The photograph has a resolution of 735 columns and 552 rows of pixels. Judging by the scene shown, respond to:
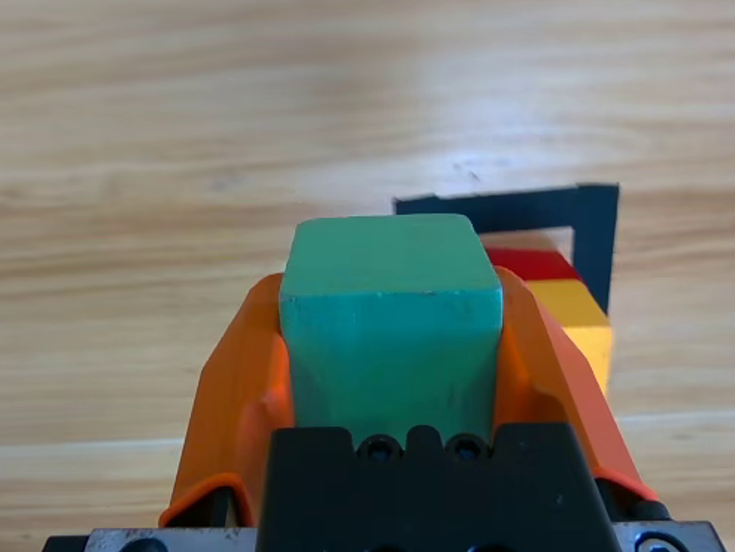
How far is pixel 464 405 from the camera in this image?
12.0 centimetres

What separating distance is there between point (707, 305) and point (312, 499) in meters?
0.281

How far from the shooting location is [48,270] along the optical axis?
0.288 m

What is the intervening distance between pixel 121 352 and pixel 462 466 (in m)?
0.272

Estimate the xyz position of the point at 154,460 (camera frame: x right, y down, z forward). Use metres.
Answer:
(-0.123, 0.106, 0.335)

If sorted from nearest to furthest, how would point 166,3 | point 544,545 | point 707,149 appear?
point 544,545 < point 166,3 < point 707,149

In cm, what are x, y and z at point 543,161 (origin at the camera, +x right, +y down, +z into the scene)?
(7.9, -5.1, 26.4)

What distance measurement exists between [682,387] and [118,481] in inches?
12.54

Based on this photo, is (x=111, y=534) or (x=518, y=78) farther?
(x=518, y=78)

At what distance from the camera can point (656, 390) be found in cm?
31.3

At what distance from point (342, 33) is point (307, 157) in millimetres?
55

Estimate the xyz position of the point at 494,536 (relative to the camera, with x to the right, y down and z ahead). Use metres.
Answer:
(0.014, 0.029, 0.067)

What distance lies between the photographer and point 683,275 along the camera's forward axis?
0.286 metres

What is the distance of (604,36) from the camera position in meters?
0.242

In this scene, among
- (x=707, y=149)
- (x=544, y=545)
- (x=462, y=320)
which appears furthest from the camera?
(x=707, y=149)

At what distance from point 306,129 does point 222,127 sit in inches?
1.48

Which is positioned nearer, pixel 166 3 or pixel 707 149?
pixel 166 3

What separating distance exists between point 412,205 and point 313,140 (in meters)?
0.054

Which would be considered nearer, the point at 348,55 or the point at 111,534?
the point at 111,534

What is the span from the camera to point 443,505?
0.070 m

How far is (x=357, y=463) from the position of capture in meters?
0.076

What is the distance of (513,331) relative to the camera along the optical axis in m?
0.113

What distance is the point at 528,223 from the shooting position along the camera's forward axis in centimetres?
27.6
